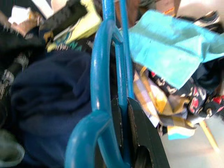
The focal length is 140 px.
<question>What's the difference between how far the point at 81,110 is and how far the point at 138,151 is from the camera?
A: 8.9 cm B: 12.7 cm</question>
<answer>B</answer>
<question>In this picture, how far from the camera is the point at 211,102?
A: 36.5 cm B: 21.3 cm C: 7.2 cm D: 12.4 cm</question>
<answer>A</answer>
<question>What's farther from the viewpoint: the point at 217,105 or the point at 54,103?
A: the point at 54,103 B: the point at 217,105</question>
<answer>B</answer>
